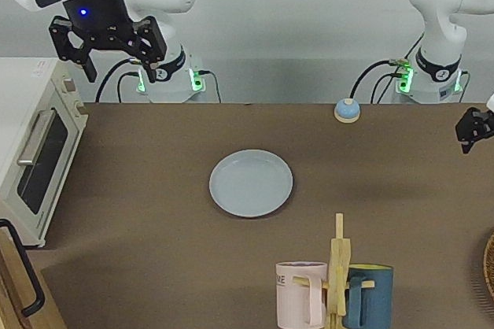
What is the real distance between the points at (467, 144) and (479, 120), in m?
0.068
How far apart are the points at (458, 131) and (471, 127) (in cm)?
3.6
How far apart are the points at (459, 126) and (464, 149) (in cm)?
5.5
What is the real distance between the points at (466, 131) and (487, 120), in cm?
3.6
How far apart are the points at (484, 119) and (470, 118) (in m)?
0.024
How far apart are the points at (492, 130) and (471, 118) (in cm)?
4.3
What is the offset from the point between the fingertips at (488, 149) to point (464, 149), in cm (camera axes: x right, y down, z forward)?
-4.9, 0.1, -1.7
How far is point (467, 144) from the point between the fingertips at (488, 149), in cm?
5.7
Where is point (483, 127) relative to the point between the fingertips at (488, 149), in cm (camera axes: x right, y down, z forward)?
-3.0, -3.2, -5.5
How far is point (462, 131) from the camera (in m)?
0.807
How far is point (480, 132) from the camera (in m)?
0.797
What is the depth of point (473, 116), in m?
0.764
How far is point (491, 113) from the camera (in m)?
0.764
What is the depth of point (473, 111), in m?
0.768
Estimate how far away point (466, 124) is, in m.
0.783
